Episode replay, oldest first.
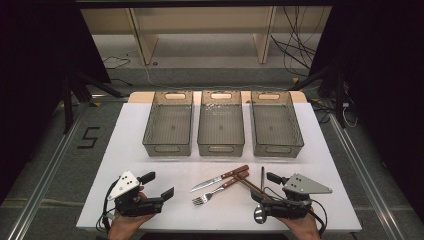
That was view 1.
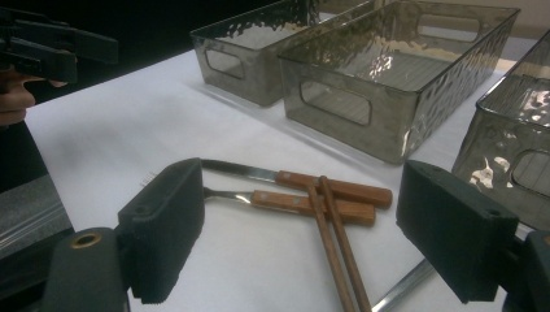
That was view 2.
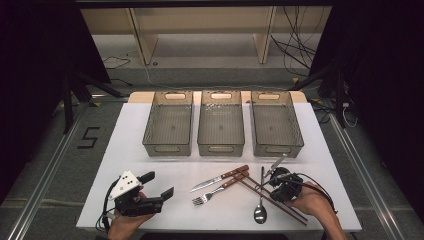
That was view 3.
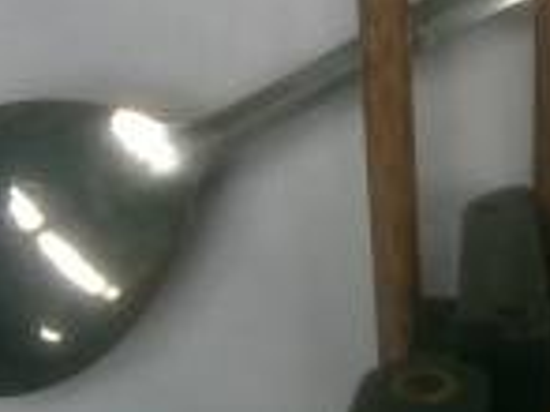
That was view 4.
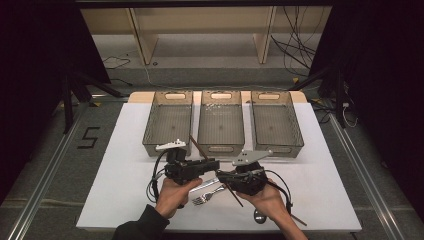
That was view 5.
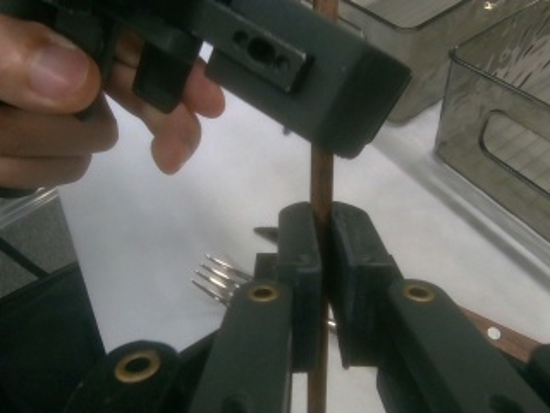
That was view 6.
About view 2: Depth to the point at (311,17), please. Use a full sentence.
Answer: As far as I can tell, the point at (311,17) is 55.9 centimetres from the camera.
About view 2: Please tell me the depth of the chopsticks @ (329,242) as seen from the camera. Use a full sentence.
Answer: Relative to the camera, the chopsticks @ (329,242) sit at a depth of 19.1 centimetres.
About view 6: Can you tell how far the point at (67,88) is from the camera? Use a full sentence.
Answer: Measured from the camera, the point at (67,88) is 11.1 centimetres away.
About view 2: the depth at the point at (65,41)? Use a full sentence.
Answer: The range from the camera to the point at (65,41) is 27.9 centimetres.
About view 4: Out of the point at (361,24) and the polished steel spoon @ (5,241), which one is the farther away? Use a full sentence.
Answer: Given the point at (361,24) and the polished steel spoon @ (5,241), the farther one from the lens is the polished steel spoon @ (5,241).
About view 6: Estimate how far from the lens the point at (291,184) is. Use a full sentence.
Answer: From where the picture was taken, the point at (291,184) is about 26.1 centimetres away.
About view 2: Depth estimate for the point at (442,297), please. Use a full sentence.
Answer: The scene depth at the point at (442,297) is 17.1 centimetres.
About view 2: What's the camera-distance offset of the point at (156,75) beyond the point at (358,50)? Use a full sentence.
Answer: Taking the point at (358,50) as the reference, the point at (156,75) is farther away by 8.4 centimetres.
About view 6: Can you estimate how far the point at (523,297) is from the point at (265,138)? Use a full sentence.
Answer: The point at (265,138) and the point at (523,297) are 19.8 centimetres apart.
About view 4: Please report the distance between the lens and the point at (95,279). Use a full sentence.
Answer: The distance from the camera to the point at (95,279) is 12.0 centimetres.
